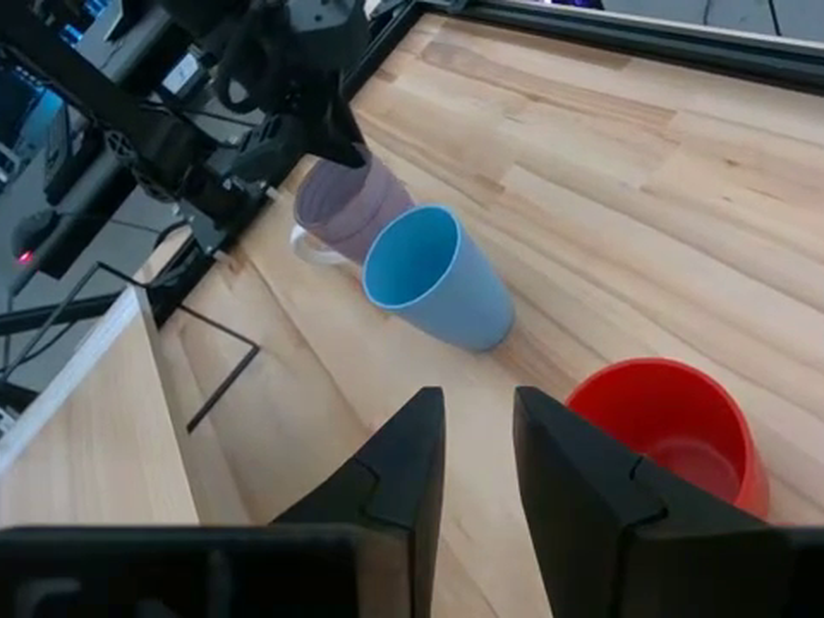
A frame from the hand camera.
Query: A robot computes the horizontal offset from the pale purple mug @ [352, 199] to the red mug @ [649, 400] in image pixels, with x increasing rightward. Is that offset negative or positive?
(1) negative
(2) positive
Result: 2
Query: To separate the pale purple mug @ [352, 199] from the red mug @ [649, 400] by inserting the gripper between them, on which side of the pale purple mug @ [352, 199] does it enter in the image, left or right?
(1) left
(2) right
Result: 2
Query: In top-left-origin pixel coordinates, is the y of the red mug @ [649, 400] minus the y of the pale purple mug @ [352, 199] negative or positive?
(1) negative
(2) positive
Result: 2
